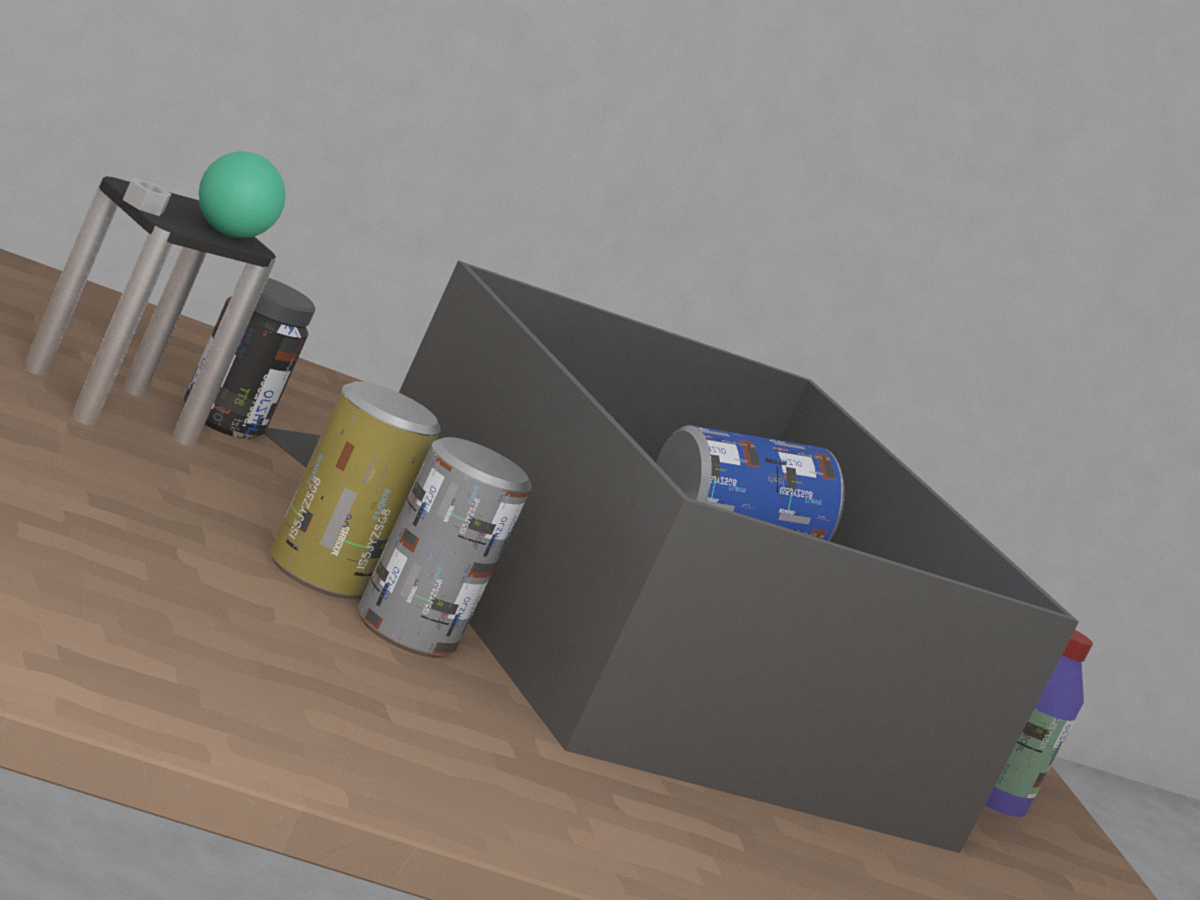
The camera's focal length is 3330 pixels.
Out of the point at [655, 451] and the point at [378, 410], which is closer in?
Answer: The nearer to the camera, of the point at [655, 451] and the point at [378, 410], is the point at [378, 410].
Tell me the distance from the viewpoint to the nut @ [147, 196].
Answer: From where the picture was taken, the nut @ [147, 196] is about 7 ft away.
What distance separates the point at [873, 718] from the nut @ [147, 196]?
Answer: The segment joining the point at [873, 718] and the nut @ [147, 196] has a length of 2 ft.
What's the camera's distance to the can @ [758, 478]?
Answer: The camera depth at the can @ [758, 478] is 7 ft.
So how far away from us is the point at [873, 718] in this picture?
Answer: From the lens, the point at [873, 718] is about 7 ft away.
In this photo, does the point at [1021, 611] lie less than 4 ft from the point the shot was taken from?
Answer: no
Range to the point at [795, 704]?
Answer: The camera sees the point at [795, 704] at a depth of 7 ft.
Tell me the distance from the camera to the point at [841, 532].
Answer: From where the picture was taken, the point at [841, 532] is about 8 ft away.
